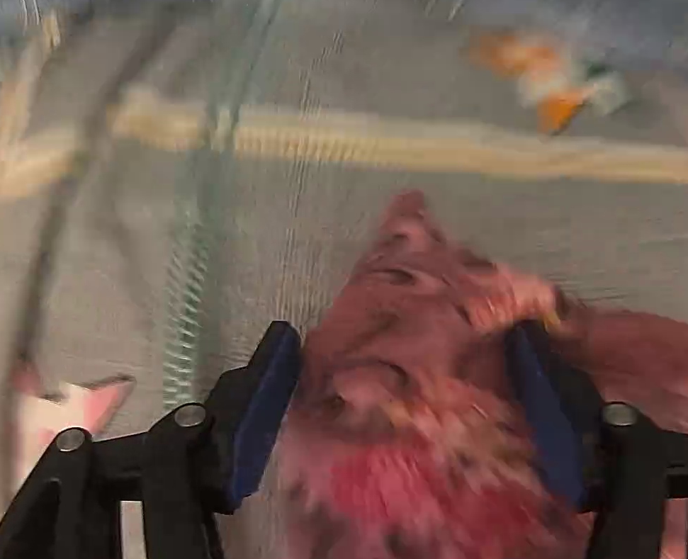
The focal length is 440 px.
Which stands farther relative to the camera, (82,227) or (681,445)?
(82,227)

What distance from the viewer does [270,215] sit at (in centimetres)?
14.2

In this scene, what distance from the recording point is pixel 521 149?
0.15 meters

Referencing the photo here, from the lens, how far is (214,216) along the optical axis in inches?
5.62

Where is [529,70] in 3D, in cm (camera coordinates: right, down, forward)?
(8.2, -9.2, 16.6)

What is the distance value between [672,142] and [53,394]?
26.9 centimetres

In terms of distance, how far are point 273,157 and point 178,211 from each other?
0.04 m

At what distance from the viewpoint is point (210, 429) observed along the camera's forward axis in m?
0.08

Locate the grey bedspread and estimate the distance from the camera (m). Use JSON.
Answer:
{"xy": [353, 235], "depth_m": 0.136}

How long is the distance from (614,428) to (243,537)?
9.6 cm

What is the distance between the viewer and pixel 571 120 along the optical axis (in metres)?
0.15

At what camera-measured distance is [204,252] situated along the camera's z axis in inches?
5.47

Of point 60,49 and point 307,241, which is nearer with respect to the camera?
point 307,241

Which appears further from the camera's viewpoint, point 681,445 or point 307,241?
point 307,241

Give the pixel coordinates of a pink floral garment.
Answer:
[424, 469]

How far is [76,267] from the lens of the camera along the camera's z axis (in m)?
0.13

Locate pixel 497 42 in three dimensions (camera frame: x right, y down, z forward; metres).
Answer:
(0.069, -0.110, 0.172)

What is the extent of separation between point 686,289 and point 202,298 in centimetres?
17.2

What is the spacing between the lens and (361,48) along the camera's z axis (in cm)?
16.7
